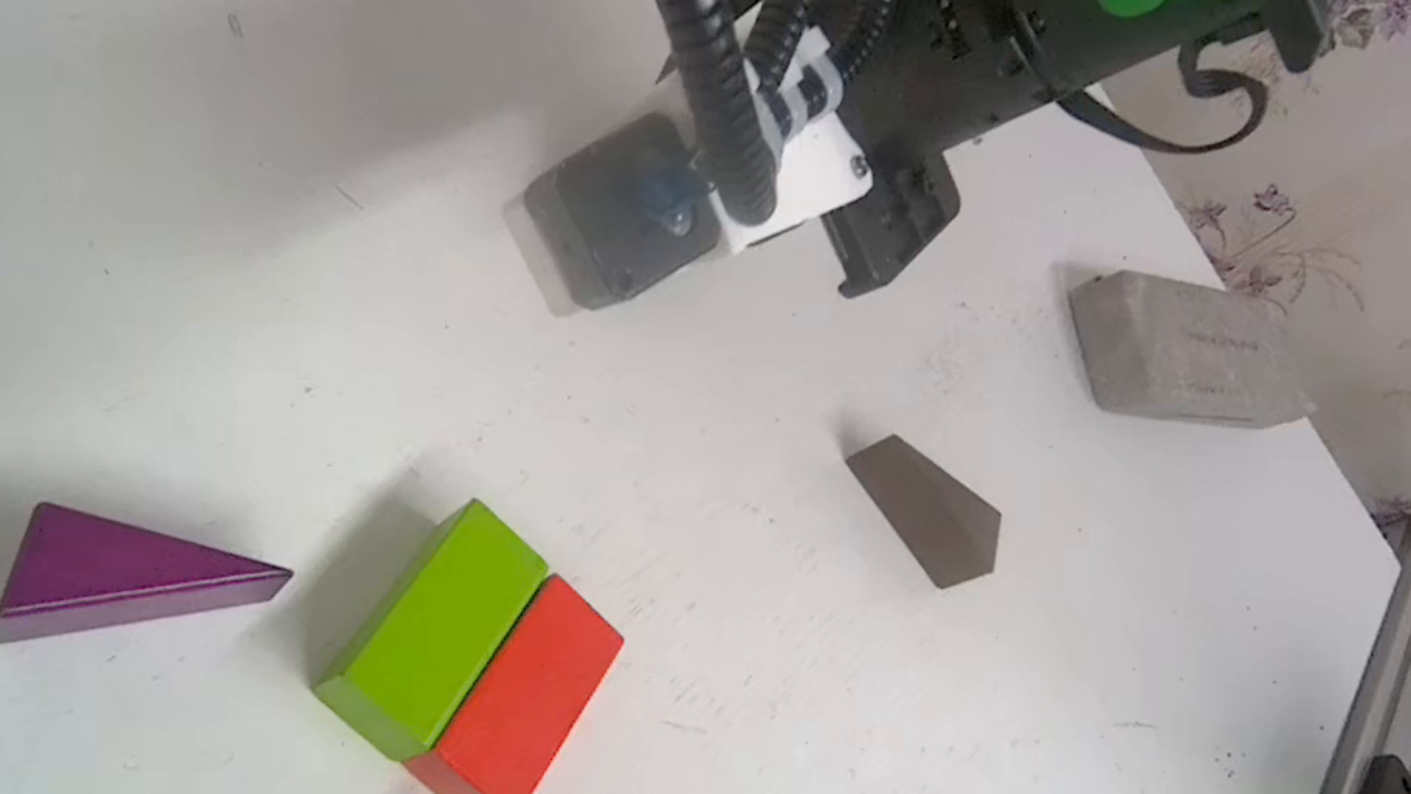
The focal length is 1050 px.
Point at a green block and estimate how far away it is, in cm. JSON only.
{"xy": [408, 670], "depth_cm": 27.1}
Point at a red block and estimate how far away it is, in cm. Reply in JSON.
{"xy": [512, 721], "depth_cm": 28.3}
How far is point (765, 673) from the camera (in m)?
0.368
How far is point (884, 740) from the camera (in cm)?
38.6
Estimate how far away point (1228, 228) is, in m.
0.711
